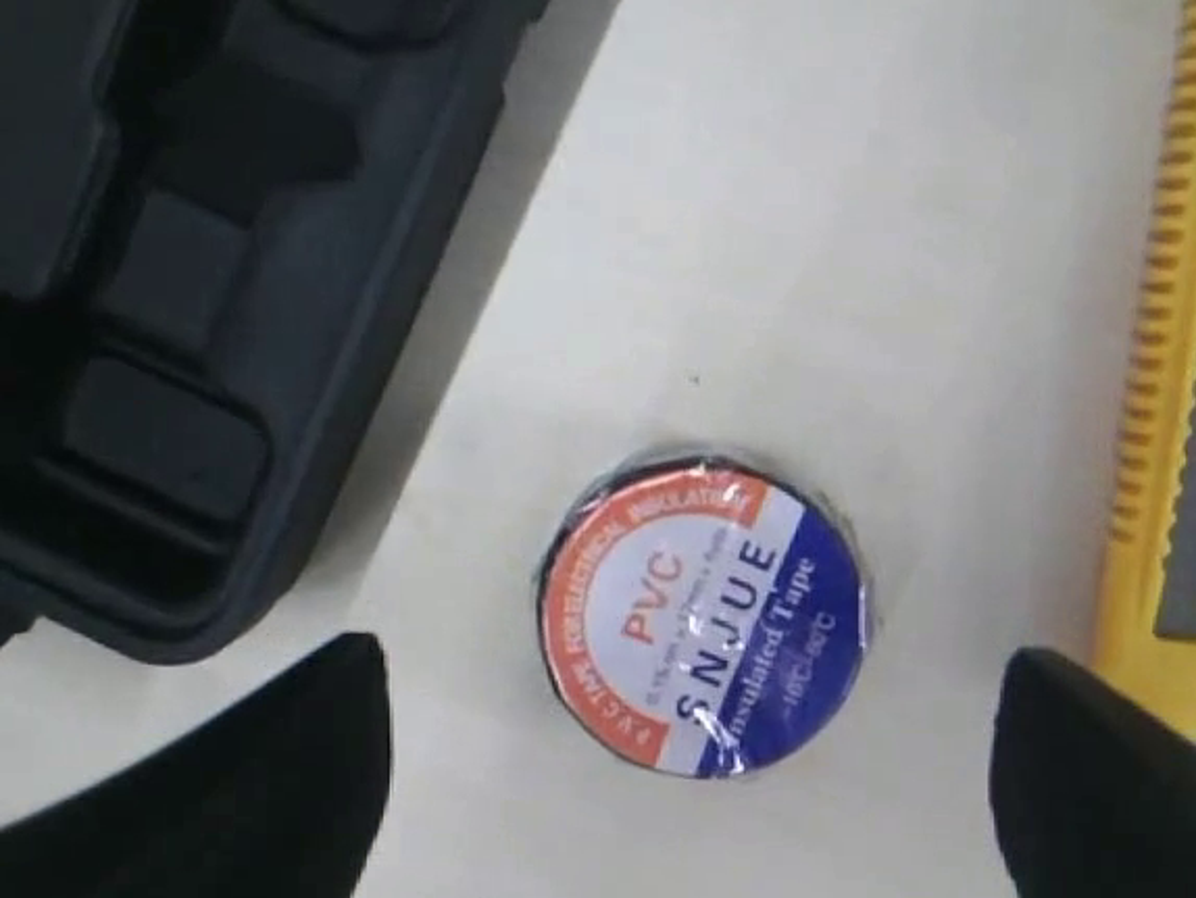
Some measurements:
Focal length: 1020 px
[request] With the gripper at the image centre, which of its sides is less likely to bump the black toolbox at (238, 176), right or left?
[reply] Right
[request] Splitting the image down the middle, would the left piece hold less or more of the black toolbox at (238, 176) than the right piece?
[reply] More
